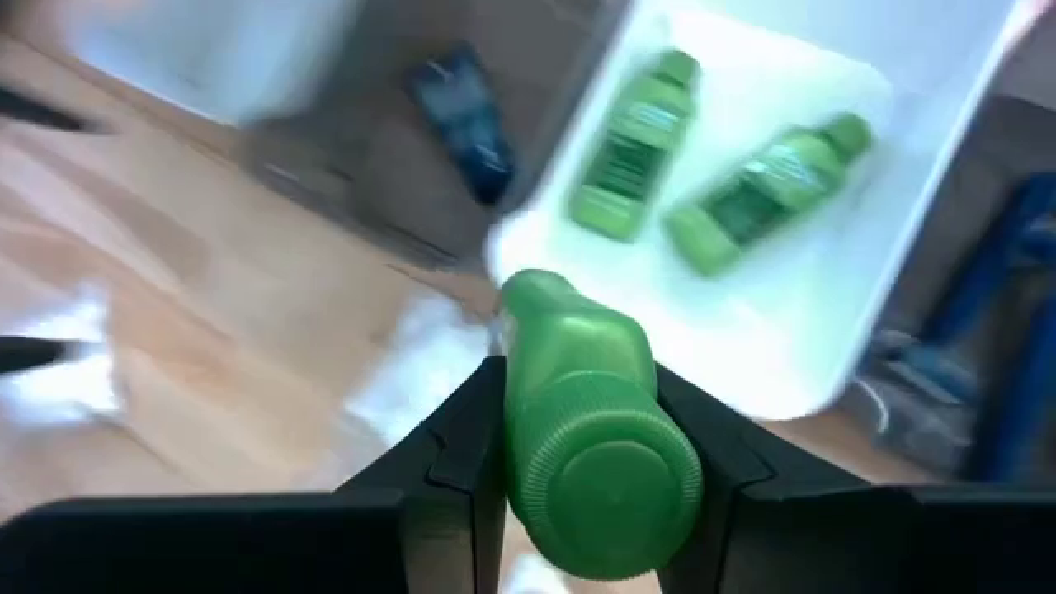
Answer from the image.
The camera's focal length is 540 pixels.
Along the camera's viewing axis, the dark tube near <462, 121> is 29.2 centimeters out.
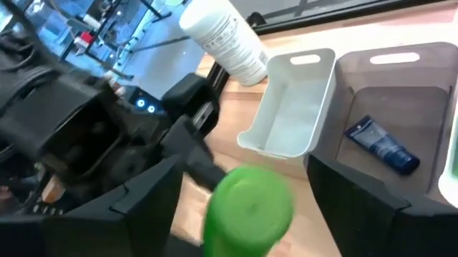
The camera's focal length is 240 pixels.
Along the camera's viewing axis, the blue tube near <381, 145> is 31.3 centimeters out.
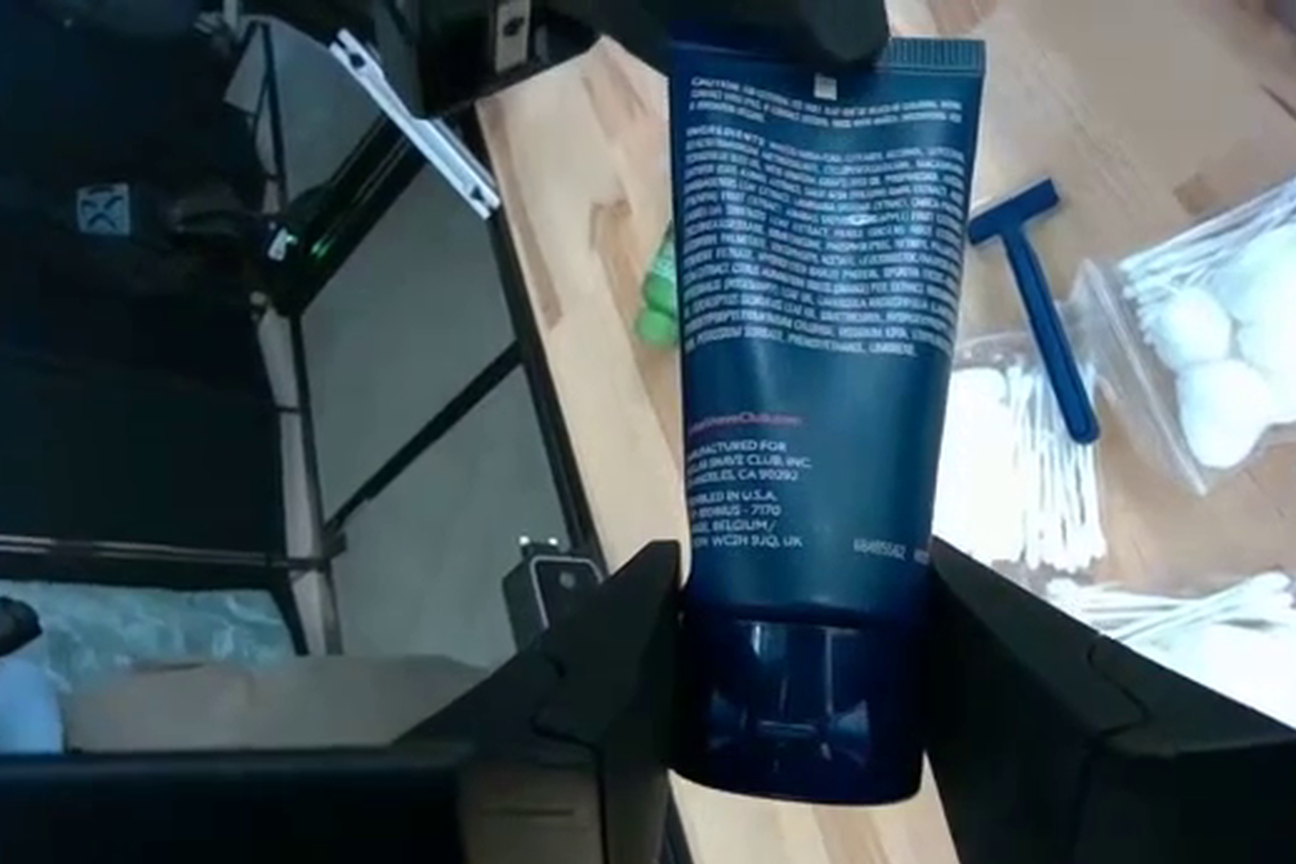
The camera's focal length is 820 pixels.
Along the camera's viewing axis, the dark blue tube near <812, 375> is 9.1 centimeters out.
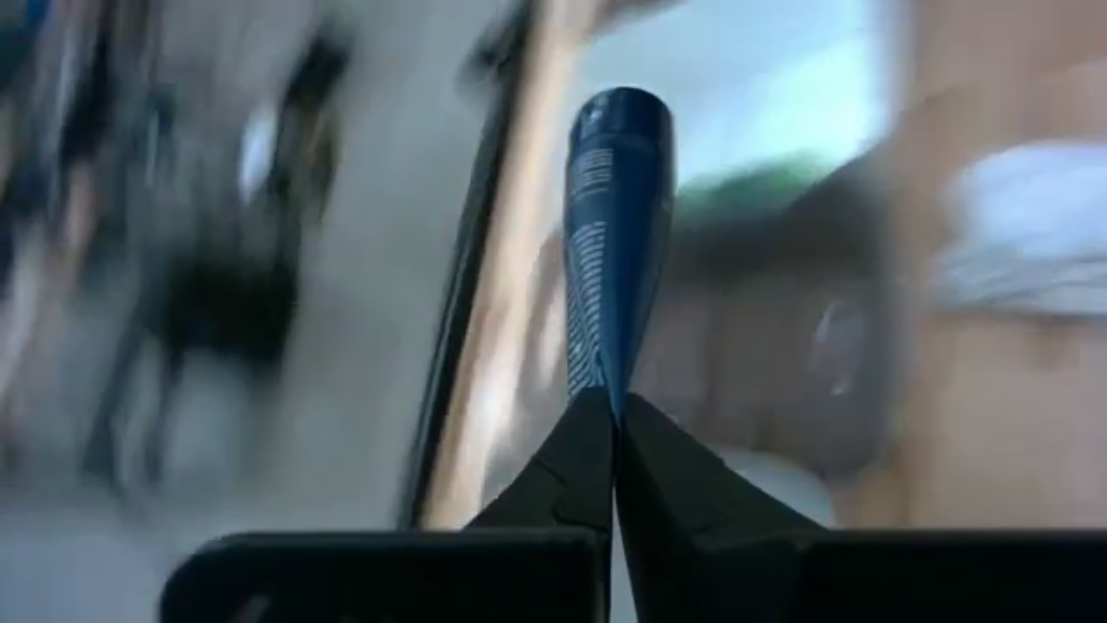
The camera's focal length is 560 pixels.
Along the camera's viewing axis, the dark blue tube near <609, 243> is 11.5 centimeters out.
